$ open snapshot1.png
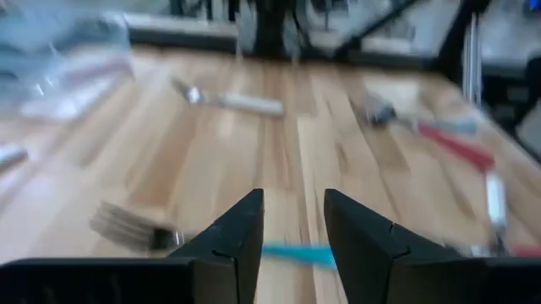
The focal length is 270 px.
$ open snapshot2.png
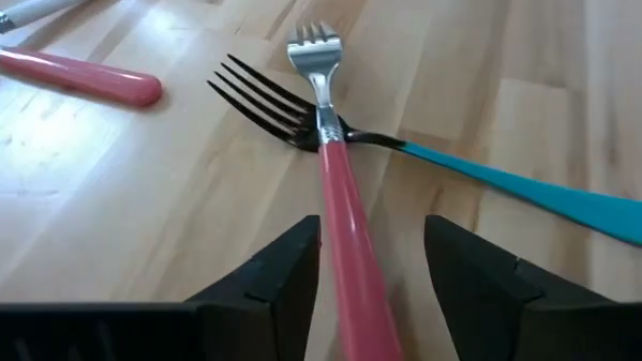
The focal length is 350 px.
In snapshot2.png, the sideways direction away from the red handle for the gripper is right.
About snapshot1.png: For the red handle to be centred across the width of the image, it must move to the left.
